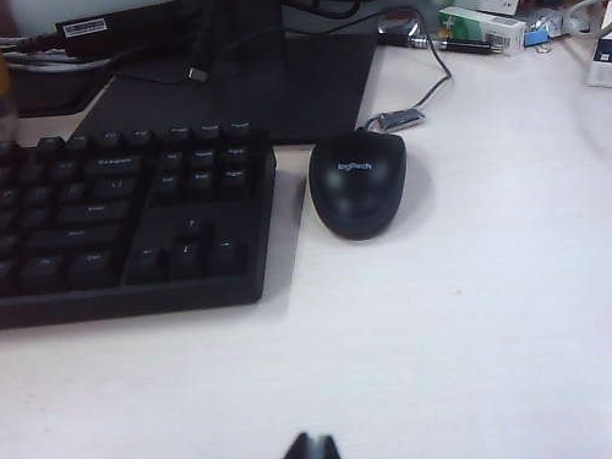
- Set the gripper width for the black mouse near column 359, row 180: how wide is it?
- The estimated width of the black mouse near column 359, row 180 is 57 mm.
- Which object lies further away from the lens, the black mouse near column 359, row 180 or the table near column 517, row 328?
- Of the black mouse near column 359, row 180 and the table near column 517, row 328, the camera is farther from the black mouse.
